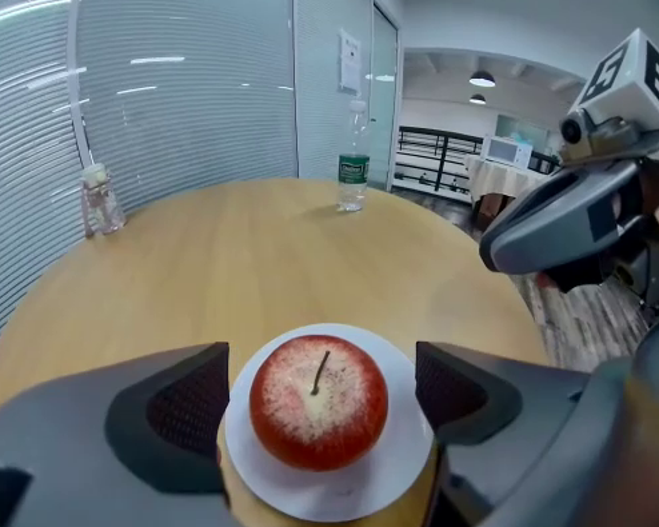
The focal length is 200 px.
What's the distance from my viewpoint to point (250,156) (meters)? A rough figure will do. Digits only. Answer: 0.89
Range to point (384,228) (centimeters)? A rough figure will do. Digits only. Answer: 37
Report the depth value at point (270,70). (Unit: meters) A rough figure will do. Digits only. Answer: 0.75
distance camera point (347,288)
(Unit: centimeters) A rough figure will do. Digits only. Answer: 24
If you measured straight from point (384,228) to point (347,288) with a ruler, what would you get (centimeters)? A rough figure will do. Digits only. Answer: 18
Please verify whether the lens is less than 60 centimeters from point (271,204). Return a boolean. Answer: True
